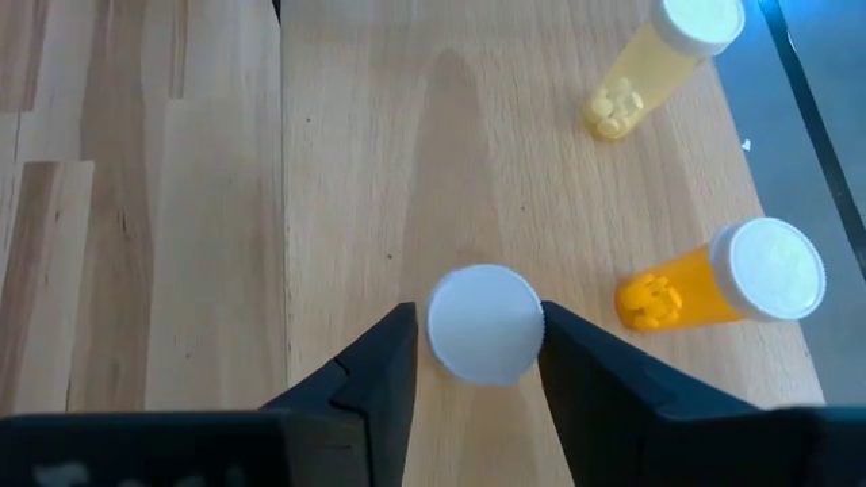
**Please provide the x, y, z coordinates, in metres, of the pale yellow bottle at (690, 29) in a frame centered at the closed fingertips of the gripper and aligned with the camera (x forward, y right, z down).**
(0.020, 0.064, -0.082)

